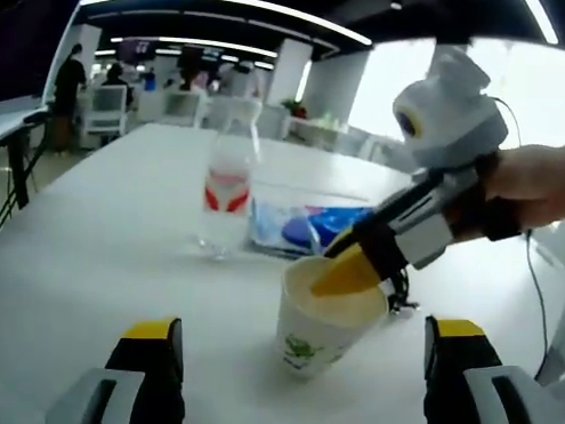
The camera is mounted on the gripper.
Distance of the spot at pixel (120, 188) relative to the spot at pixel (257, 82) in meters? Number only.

2.622

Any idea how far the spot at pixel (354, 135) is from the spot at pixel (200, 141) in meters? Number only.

2.670

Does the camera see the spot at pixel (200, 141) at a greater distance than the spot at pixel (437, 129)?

Yes.

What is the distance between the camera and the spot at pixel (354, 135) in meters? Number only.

3.022

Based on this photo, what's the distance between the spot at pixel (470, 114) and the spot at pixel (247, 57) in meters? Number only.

6.584

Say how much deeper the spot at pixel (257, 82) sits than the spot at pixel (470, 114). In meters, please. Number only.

2.433

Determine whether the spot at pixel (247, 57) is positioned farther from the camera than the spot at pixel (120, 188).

Yes.

